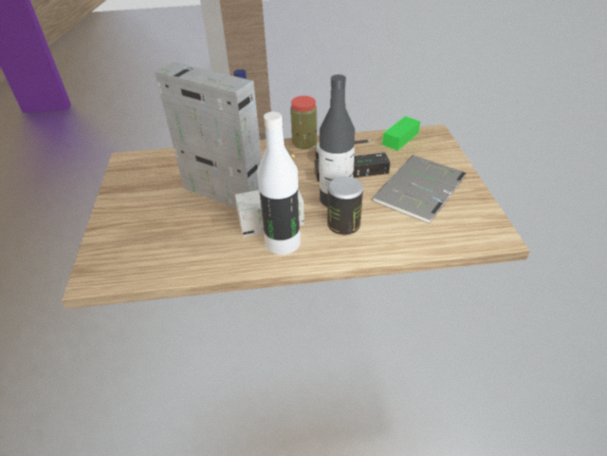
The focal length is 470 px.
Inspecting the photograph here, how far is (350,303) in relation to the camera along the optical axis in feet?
6.54

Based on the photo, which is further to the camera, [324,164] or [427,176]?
[427,176]

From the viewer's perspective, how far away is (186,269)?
955 millimetres

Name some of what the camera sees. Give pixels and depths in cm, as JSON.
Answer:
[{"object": "jar", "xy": [303, 122], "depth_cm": 121.3}, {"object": "can", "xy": [344, 205], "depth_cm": 95.6}, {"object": "bottle", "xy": [336, 139], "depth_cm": 95.9}, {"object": "book", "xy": [419, 188], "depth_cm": 111.5}]

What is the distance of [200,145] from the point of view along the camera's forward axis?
1.02m

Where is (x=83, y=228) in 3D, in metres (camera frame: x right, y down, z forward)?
(-1.129, 0.002, 2.401)

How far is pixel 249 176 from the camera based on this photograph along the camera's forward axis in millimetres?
1011

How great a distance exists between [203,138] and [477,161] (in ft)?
7.03

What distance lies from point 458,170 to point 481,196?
97 mm

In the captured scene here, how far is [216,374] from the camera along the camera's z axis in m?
1.76

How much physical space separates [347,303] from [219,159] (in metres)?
1.15

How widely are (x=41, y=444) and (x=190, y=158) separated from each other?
1.21 metres

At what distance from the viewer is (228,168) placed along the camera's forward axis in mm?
1020

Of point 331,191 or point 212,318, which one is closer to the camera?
point 331,191

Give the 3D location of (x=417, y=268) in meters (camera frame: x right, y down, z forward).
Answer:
(0.236, 0.083, 0.964)

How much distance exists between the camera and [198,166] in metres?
1.07

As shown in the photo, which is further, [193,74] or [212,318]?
[212,318]

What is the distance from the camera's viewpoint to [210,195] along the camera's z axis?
1.11 metres
